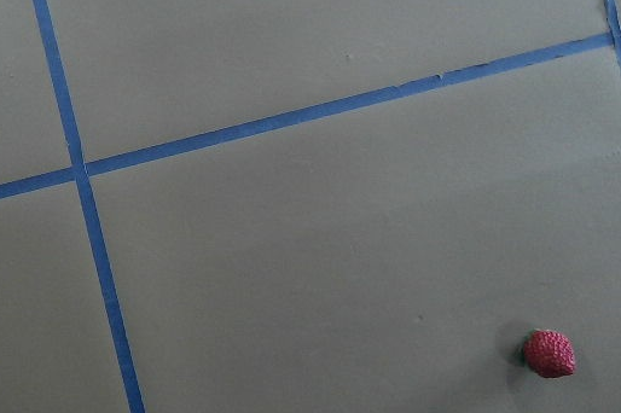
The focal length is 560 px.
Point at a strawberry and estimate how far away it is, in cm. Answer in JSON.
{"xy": [547, 350], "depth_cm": 36.9}
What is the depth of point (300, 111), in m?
0.402
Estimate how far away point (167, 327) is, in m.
0.392
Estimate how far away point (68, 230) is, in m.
0.395
